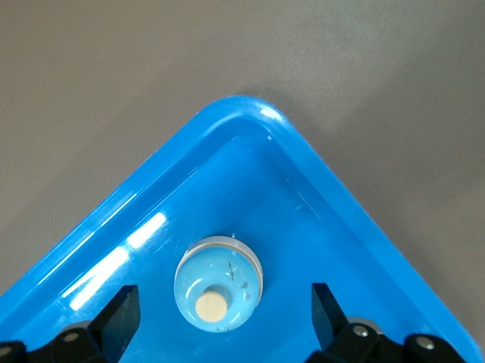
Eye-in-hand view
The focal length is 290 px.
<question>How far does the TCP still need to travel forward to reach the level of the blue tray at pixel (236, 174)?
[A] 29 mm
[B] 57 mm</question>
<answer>[B] 57 mm</answer>
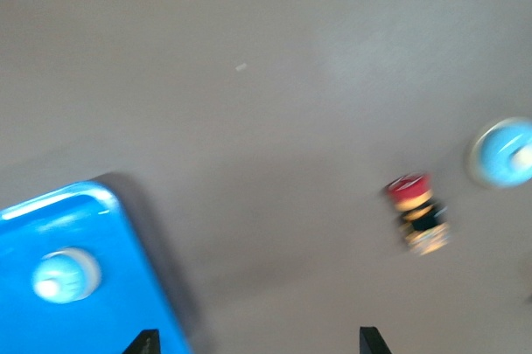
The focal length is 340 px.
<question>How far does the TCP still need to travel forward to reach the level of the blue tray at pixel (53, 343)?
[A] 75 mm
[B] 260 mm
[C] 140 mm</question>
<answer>[B] 260 mm</answer>
